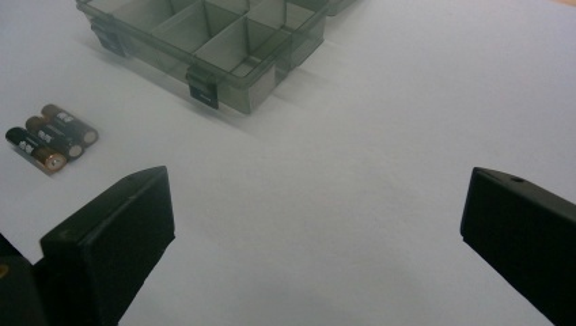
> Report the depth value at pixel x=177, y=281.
Roughly 17.6 centimetres.
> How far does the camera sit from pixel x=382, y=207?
Roughly 20.4 centimetres.
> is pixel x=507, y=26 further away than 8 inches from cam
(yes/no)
Yes.
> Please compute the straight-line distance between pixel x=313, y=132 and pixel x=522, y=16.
Roughly 29.2 centimetres.
